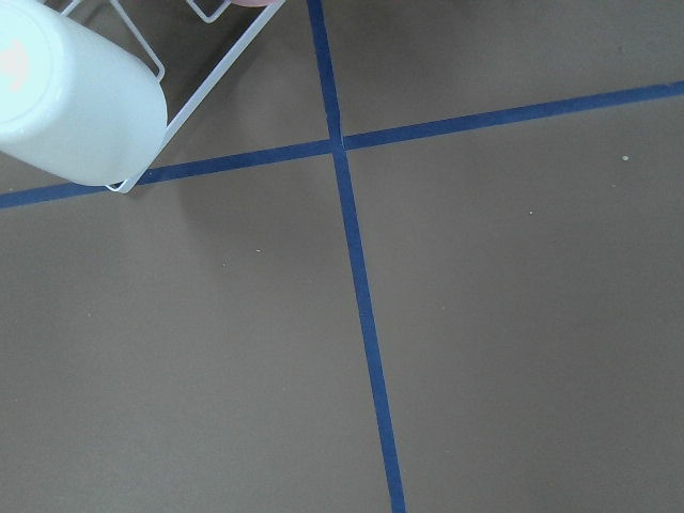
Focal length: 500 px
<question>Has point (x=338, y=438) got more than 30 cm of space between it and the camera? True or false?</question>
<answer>True</answer>
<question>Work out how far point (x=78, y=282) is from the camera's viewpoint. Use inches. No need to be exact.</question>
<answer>I'd estimate 14 in.</answer>
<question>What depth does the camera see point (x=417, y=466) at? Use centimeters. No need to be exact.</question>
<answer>Close to 36 cm.</answer>
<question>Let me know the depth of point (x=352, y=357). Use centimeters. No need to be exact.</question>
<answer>36 cm, roughly.</answer>
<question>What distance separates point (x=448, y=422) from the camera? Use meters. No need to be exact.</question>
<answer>0.36 m, roughly.</answer>
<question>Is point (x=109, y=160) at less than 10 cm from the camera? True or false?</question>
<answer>False</answer>
